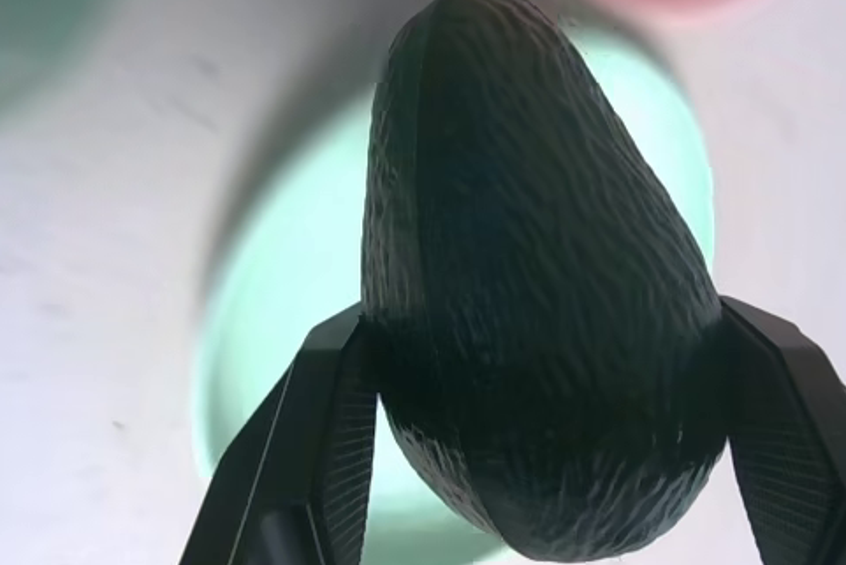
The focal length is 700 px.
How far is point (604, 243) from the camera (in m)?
0.089
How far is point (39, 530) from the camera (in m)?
0.175
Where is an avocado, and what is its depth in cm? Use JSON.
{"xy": [539, 296], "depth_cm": 8.7}
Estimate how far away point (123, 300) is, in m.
0.161
